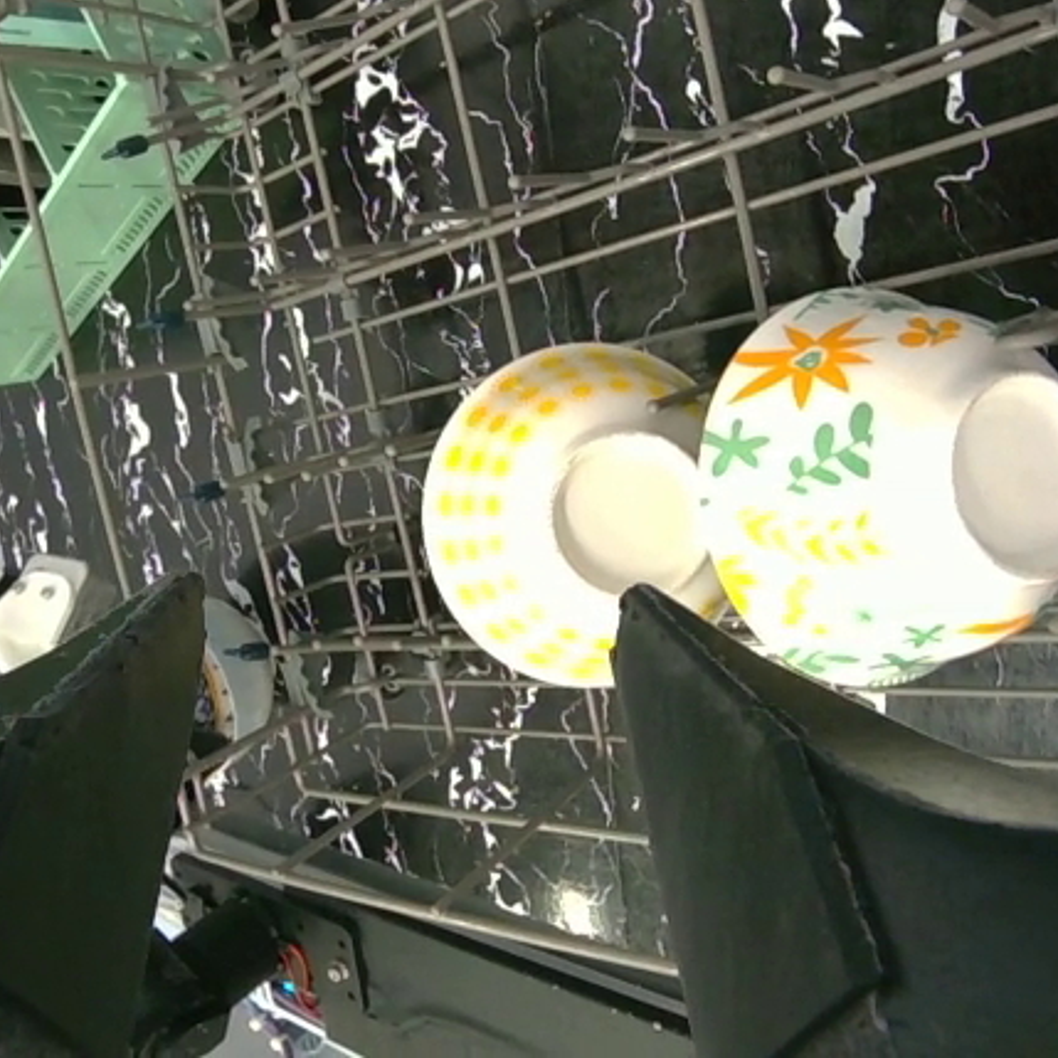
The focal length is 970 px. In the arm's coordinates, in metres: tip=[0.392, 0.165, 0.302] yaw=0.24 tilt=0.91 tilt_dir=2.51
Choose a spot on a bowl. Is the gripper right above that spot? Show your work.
Bowl: at (563, 477)
Where the gripper would land: (756, 450)
Offset right in the picture ≈ -0.058 m
Offset up in the picture ≈ -0.015 m
Picture right, in the arm's axes = (cos(yaw), sin(yaw)) = (cos(0.24), sin(0.24)) = (0.971, 0.238)
Picture up, in the arm's axes = (-sin(yaw), cos(yaw)) = (-0.238, 0.971)
Move = offset right × picture right + offset up × picture up = -0.058 × (0.971, 0.238) + (-0.015) × (-0.238, 0.971) = (-0.053, -0.028) m
Target = tip + move = (0.392, 0.165) + (-0.053, -0.028) = (0.339, 0.137) m
Length of the move = √((-0.053)² + (-0.028)²) = 0.060 m
Lined up (within 0.02 m)? 0.060 ≥ 0.02, so no
